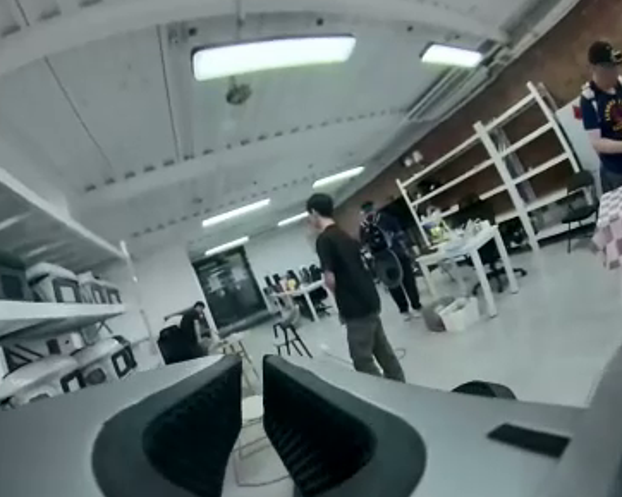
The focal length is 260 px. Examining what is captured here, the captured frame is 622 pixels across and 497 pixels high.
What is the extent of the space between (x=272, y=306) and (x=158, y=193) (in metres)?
2.648

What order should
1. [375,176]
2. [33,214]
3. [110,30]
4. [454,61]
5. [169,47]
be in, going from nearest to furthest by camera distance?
[33,214], [110,30], [169,47], [454,61], [375,176]

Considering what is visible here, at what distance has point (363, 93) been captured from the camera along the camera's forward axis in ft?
10.048

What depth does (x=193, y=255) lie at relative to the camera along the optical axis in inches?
160.84

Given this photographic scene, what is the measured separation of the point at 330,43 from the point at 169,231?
3.736m

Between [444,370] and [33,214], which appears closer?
[33,214]

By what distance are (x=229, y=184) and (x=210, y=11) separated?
2.858 meters

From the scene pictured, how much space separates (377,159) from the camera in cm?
509.8

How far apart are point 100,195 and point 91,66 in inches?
68.27

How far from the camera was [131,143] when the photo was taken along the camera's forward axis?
195.8 centimetres

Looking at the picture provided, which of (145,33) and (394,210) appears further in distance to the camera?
(394,210)

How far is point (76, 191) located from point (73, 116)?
1258 mm

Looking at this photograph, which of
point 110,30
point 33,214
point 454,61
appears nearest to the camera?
point 33,214

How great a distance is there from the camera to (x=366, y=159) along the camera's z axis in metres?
4.968

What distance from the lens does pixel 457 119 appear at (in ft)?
13.575

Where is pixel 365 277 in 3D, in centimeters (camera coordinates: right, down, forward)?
(37.5, 20.2, 182.7)

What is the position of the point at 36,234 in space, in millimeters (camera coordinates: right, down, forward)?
(-1271, -41, 798)

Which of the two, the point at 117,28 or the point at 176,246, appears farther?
the point at 176,246

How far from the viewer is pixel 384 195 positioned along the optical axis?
206.96 inches

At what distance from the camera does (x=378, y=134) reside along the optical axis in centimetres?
431.3

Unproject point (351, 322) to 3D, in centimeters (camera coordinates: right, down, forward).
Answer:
(28.4, 50.5, 179.5)

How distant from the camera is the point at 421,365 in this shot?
241.0cm

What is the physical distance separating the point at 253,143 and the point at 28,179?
98.69 inches
